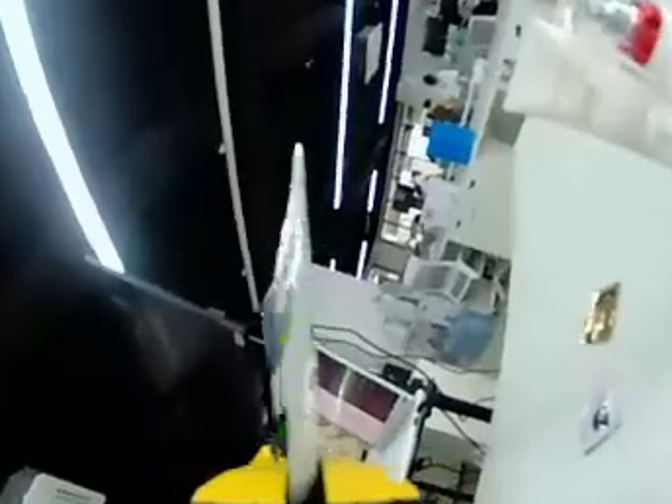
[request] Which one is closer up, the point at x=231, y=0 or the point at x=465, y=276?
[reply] point at x=231, y=0
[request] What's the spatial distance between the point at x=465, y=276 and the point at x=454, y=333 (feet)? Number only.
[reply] 1.8
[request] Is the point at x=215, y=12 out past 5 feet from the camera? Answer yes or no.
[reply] yes
